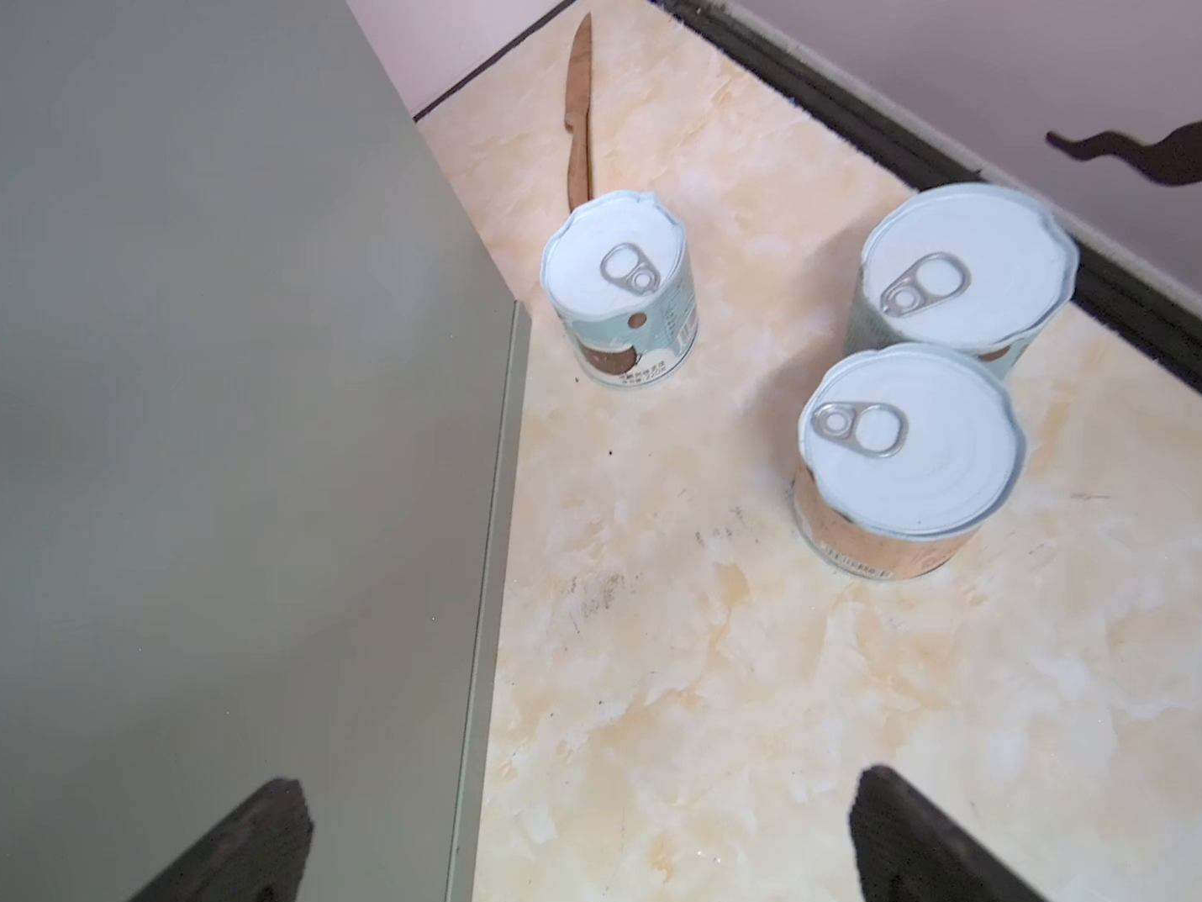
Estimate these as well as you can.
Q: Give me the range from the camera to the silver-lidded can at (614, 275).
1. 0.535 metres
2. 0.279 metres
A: 2.
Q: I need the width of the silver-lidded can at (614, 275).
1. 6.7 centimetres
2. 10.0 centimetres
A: 1.
